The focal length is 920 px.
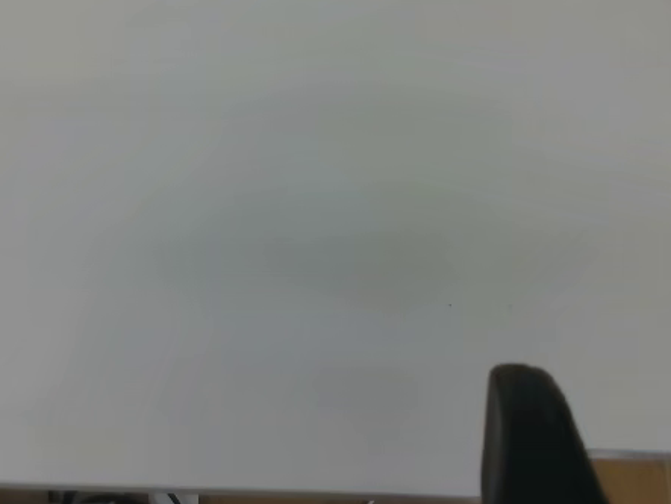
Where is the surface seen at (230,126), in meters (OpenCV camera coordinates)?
(-0.059, -0.072, 0.523)

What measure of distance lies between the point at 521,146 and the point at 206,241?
18.4cm

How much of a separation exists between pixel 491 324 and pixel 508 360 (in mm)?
20

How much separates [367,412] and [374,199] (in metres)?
0.118

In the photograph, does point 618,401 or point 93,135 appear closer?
point 618,401

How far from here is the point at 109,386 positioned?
46.5 cm

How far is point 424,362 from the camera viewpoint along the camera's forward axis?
1.547ft

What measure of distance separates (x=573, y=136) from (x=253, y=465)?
0.252 m

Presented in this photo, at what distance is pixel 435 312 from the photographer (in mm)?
482

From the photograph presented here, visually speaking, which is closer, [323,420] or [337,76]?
[323,420]

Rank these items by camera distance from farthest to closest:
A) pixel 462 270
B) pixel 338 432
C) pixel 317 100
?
pixel 317 100 > pixel 462 270 > pixel 338 432

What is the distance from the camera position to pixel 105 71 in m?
0.536

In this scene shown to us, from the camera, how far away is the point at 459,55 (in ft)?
1.787

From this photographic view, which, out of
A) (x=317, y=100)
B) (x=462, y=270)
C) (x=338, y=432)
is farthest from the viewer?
(x=317, y=100)

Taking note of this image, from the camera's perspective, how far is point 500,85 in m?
0.537

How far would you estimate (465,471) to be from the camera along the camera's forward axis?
452mm

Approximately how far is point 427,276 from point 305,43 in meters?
0.163

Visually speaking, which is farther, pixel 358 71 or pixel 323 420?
pixel 358 71

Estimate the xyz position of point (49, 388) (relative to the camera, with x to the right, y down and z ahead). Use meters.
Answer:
(-0.142, 0.068, 0.464)

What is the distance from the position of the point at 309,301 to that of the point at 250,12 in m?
0.189

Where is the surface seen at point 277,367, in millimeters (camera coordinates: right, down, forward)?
(-29, 58, 470)

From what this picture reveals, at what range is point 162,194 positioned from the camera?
506 mm

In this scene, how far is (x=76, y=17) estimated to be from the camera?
1.807ft
